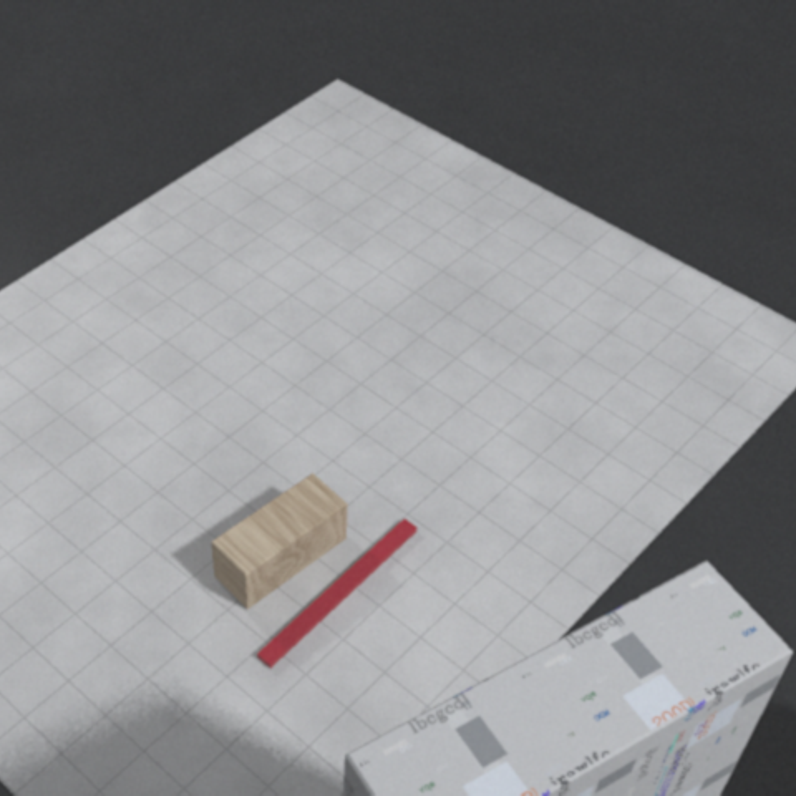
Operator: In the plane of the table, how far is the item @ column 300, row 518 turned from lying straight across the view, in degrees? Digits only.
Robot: 44
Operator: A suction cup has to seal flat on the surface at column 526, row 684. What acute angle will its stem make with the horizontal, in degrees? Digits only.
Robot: 90
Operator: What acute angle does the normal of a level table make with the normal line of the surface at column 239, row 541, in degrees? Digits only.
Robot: 0
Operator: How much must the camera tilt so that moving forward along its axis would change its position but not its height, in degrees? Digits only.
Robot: 47
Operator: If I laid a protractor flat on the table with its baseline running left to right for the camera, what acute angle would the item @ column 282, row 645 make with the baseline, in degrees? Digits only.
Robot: 50
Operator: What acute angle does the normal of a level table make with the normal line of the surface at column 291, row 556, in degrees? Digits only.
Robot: 90
